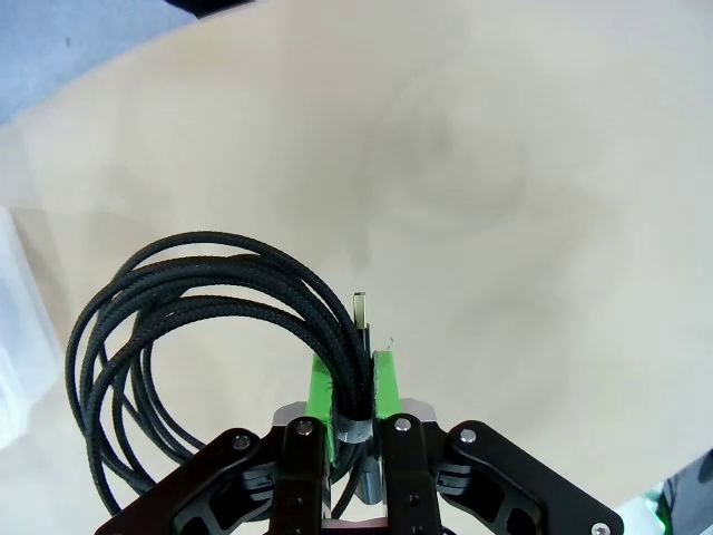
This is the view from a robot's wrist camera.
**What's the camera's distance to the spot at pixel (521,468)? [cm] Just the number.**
8.8

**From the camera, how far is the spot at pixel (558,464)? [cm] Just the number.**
35.1

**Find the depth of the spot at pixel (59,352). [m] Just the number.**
0.295

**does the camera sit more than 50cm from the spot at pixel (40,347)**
No

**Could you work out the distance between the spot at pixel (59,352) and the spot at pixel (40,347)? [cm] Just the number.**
3.3

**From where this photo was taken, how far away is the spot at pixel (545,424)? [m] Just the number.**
0.339

